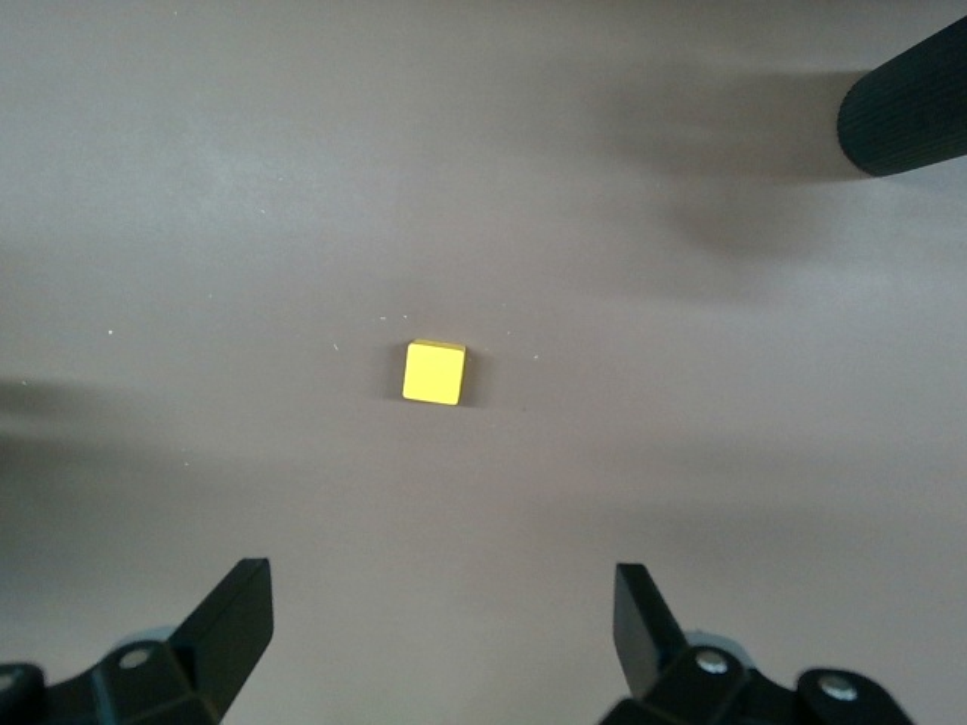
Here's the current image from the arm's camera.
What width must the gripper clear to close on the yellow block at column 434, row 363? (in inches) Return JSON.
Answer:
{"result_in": 1.9}
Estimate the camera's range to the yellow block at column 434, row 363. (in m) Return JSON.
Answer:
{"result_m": 0.516}
